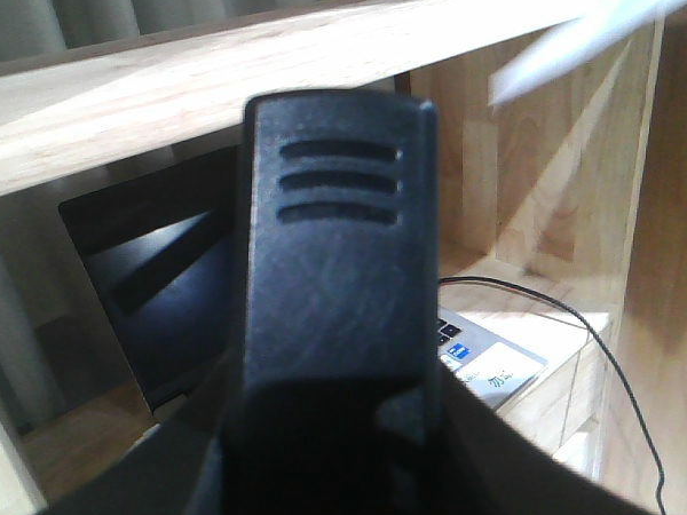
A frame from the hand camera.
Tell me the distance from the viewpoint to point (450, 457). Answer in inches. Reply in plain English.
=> From the lens, point (450, 457) is about 3.1 in away.
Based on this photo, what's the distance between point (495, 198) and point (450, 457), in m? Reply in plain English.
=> The actual distance between point (495, 198) and point (450, 457) is close to 0.670 m.
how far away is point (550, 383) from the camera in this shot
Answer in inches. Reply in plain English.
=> The depth of point (550, 383) is 22.1 in.
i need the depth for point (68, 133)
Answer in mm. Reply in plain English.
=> The z-distance from the camera to point (68, 133) is 212 mm.
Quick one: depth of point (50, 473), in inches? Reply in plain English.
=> The camera sees point (50, 473) at a depth of 19.5 in.
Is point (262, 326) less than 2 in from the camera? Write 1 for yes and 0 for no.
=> 0
